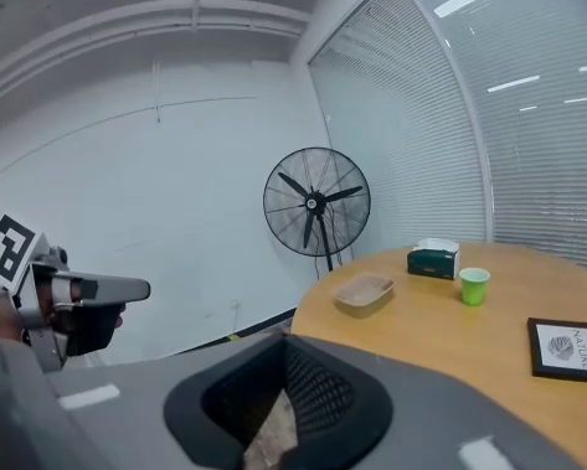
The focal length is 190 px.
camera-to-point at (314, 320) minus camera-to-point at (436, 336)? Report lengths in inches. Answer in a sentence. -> The camera's distance to the point at (314, 320) is greater than its distance to the point at (436, 336) by 7 inches.
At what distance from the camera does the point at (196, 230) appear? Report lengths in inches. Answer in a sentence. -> The estimated depth of the point at (196, 230) from the camera is 54 inches.
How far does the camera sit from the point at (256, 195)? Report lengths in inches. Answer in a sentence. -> The distance between the lens and the point at (256, 195) is 61 inches.
